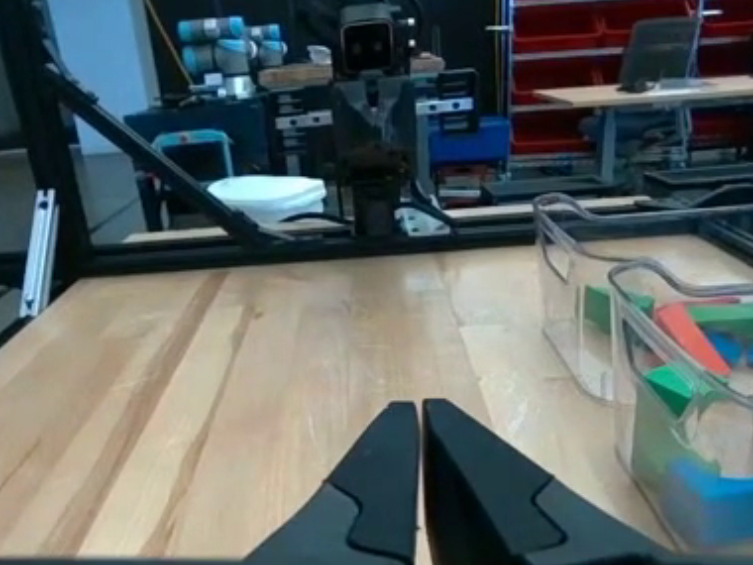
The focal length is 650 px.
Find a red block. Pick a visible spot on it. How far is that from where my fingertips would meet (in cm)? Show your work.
Where the fingertips would meet: pixel (417, 423), depth ≈ 10.9 cm
Red block: pixel (678, 318), depth ≈ 43.4 cm
Ahead = object depth - fingertip depth = 43.4 - 10.9 = 32.5 cm
Right of the fingertips ≈ 20.8 cm
Down from the fingertips ≈ -1.5 cm
Straight-line distance = √(ahead² + right² + down²) = √(32.5² + 20.8² + (-1.5)²) = 38.6 cm
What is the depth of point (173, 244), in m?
0.78
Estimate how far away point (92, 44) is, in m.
4.49
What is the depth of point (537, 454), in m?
0.38
